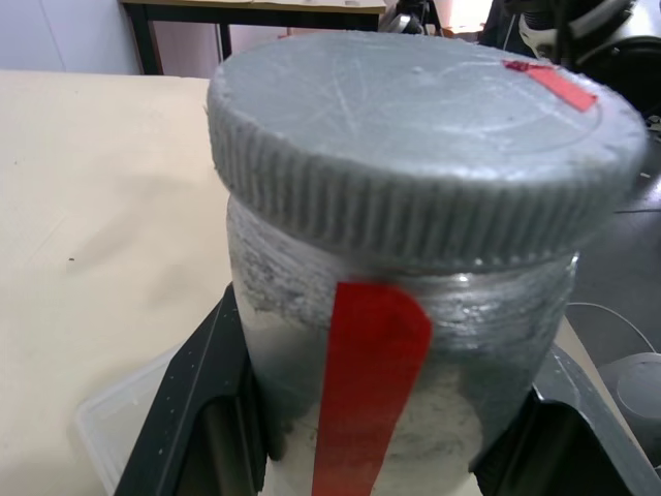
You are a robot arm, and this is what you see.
Prompt: Which of point (97,278) or point (16,161) is the shorter distance from the camera?
Response: Point (97,278).

Prompt: Could you estimate how far point (135,229) is from the camera? (Unit: centimeters) A rough figure will do.
Response: 30 cm.

Prompt: Where along the depth axis is point (220,365), counting from the camera? (Unit: centimeters) A rough figure will do.
Response: 6 cm.

Prompt: What is the distance between the camera and point (469,462)? (Unit: centimeters) A rough figure will do.
Response: 6 cm.

Prompt: Is point (45,251) nearer to the point the photo was taken from than point (543,67)?
Response: No.

Prompt: What's the as-the-crow-flies distance from point (543,67) to point (135,229)? (Unit: centimeters) A rough figure will do.
Response: 30 cm.

Prompt: How much distance lies between point (45,251) and point (16,161), point to point? (Unit: centimeters) A rough figure will do.
Response: 16 cm.

